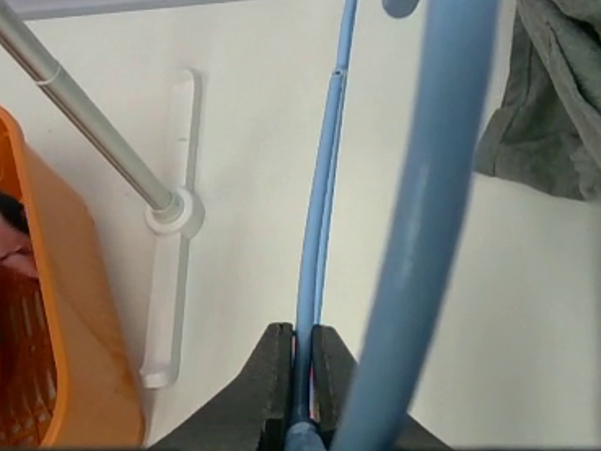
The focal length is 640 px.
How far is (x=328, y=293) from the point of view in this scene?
0.62 metres

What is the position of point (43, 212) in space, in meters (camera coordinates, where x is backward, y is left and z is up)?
(-0.553, 0.222, 0.011)

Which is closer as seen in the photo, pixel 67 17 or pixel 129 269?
pixel 129 269

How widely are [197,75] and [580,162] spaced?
454 millimetres

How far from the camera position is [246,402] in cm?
9.6

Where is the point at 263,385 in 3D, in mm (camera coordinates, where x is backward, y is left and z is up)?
(-105, 6, -26)

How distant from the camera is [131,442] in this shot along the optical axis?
565 mm

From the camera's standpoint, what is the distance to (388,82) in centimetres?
70.4

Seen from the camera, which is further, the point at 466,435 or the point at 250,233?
the point at 250,233

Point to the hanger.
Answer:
(425, 153)

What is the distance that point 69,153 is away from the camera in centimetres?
77.9

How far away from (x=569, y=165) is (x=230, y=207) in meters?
0.34

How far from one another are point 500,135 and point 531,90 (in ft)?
0.22

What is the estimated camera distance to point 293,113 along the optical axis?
71.9 centimetres

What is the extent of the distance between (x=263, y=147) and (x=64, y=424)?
0.37 metres

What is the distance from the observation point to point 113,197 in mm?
731

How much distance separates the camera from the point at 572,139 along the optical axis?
59.0 cm

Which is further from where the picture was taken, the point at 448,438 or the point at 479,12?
the point at 448,438
